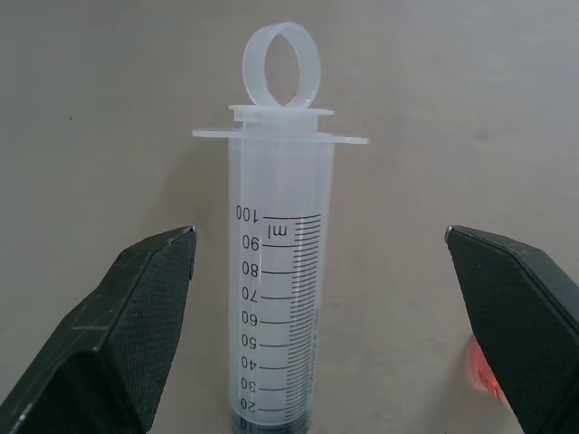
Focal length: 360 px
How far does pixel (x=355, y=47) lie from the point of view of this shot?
14.5 centimeters.
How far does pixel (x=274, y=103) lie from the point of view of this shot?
12.6 centimeters.
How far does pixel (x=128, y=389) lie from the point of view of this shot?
6.0 centimeters.
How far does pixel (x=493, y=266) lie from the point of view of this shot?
7.8 centimeters.
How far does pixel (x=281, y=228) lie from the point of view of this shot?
11.9 centimeters.
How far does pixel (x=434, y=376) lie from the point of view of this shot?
18.4 centimeters.
